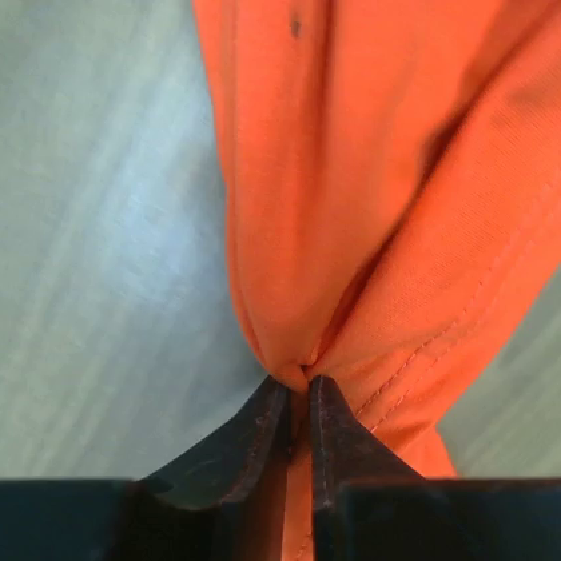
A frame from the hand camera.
> how far left or right do the fingers have to go to be in line with the orange cloth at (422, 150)
Answer in a sentence.
I'd say 3.0cm to the right.
> How far forward until the jaws are level with the orange cloth? Tell me briefly.
3.1cm forward.
